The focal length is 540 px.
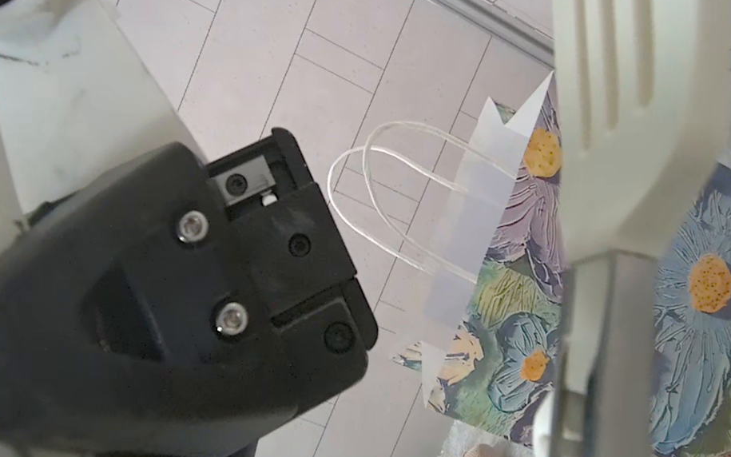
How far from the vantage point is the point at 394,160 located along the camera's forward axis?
0.83m

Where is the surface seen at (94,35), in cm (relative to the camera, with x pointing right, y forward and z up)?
(-7.1, 14.3, 4.8)

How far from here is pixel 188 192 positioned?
128 millimetres

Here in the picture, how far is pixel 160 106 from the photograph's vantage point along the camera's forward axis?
0.15m

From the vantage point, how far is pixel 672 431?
350 mm

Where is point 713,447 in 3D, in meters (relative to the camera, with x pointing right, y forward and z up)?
(0.235, 0.358, -0.137)

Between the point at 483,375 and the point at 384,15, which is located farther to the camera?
the point at 384,15

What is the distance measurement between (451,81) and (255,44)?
0.30 m

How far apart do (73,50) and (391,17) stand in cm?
70.9

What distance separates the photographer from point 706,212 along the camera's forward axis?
0.35m

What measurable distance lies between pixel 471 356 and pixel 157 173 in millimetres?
246

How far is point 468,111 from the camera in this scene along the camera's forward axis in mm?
834

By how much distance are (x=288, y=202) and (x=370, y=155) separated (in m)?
0.69

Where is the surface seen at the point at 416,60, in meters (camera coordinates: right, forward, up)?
(0.078, 0.811, 0.240)

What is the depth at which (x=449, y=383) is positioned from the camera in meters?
0.33

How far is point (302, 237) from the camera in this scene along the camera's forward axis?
0.14 metres

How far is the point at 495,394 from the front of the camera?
329 mm

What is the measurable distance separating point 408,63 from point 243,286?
733 mm

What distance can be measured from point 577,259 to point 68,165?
12.8 centimetres
